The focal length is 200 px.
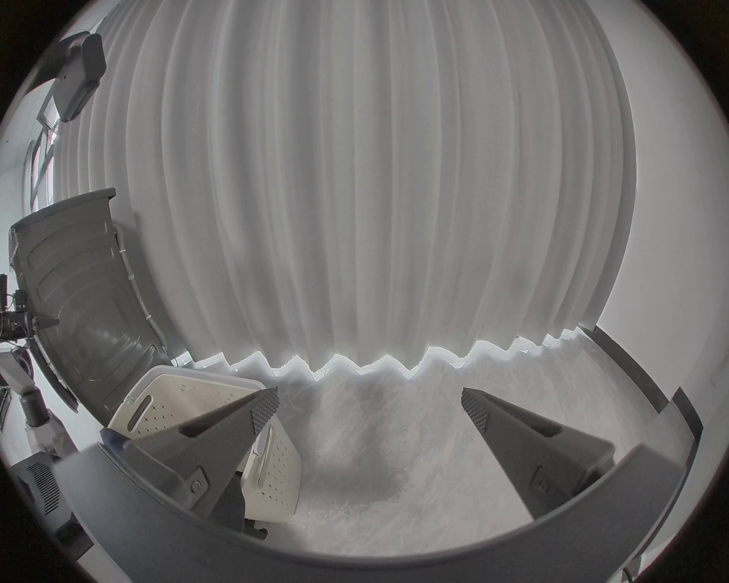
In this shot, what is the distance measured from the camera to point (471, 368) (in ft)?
2.526

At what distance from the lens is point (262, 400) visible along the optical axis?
87 millimetres

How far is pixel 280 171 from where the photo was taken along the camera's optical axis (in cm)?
43.6

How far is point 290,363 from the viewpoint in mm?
815

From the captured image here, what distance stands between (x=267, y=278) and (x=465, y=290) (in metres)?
0.687

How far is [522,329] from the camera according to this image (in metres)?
0.777

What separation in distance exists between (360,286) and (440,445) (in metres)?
0.568

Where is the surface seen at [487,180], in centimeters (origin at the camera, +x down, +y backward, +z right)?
(-34.0, -49.9, 37.5)

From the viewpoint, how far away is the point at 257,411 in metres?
0.082

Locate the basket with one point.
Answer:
(181,398)

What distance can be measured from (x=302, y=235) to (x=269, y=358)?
54.0 centimetres

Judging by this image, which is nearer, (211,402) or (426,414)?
(211,402)

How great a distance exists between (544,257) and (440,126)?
58.9 centimetres

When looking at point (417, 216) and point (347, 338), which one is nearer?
point (417, 216)

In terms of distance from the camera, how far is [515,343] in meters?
0.836

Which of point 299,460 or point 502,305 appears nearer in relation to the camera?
point 299,460

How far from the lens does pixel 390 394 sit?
689 mm

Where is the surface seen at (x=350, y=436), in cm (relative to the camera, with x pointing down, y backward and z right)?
(46.5, -54.8, -4.6)
